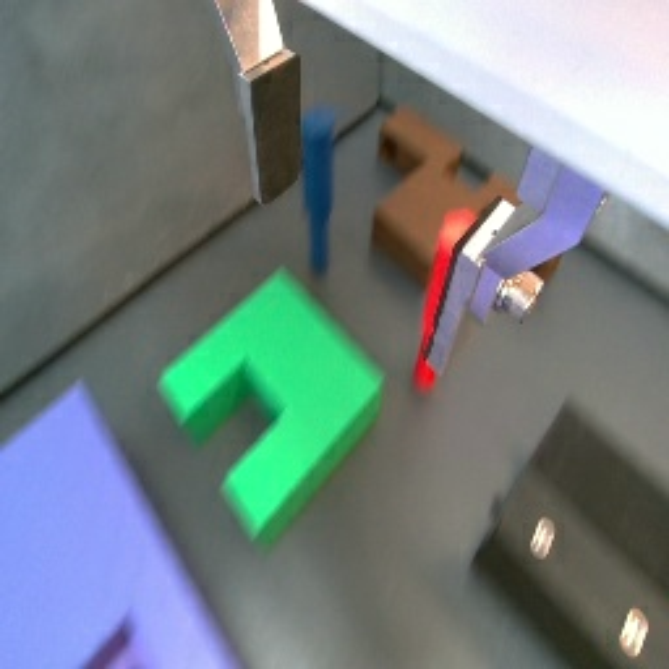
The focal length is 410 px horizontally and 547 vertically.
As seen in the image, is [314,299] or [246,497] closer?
[246,497]

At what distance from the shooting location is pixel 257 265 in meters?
0.340

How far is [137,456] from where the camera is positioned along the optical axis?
26.4cm

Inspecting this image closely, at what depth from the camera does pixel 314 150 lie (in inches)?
10.32

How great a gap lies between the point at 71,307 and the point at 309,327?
0.178 metres

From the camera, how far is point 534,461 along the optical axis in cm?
24.9

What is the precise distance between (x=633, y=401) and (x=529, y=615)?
14.8 cm

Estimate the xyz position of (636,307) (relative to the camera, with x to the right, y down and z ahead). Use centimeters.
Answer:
(24.4, -1.8, 31.9)

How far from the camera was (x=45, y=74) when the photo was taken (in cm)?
28.1

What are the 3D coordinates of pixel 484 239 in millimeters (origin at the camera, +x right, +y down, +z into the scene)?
(43, -20, 111)

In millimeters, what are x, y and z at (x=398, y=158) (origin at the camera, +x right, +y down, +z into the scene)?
(68, -127, 385)

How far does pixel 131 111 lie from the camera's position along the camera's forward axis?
312 millimetres

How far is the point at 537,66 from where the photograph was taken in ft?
0.204

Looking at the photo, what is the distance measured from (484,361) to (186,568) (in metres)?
0.222

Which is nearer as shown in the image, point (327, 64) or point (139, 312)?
point (139, 312)

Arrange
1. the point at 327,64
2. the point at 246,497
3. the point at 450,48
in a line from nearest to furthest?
the point at 450,48 < the point at 246,497 < the point at 327,64

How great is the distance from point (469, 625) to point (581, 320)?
7.81 inches

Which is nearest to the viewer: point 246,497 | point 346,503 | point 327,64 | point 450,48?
point 450,48

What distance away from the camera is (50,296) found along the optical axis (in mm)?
290

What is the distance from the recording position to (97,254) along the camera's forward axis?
0.305 m

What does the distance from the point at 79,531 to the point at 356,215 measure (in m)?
0.274

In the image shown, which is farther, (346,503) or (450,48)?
(346,503)

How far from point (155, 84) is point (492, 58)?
322mm
